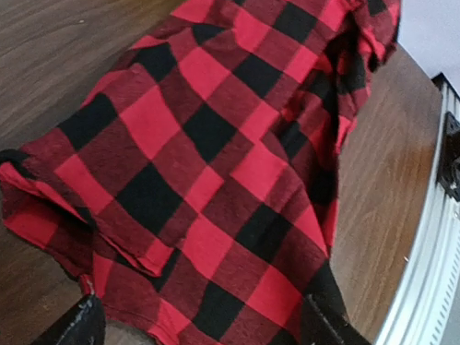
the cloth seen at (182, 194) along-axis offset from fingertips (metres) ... 0.130
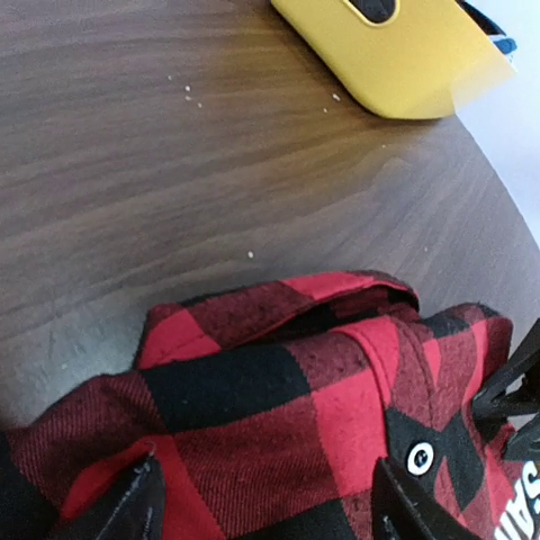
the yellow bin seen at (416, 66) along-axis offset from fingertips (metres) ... 0.205
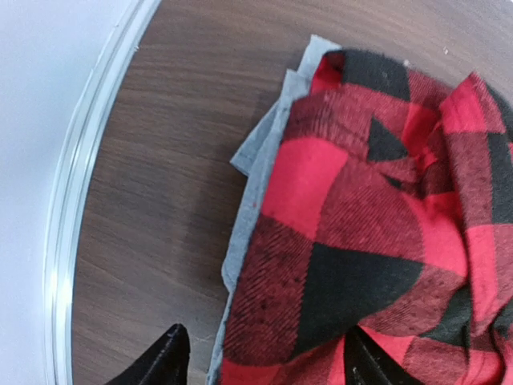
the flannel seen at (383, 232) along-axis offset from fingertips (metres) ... 0.008
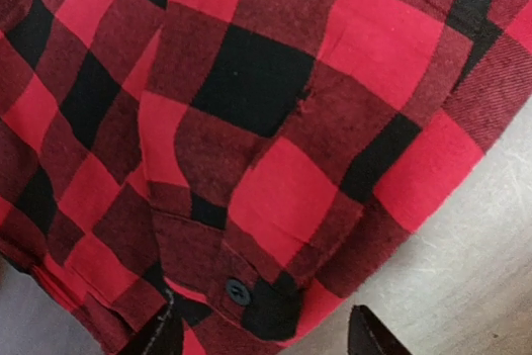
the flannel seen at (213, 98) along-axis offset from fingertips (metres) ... 0.066
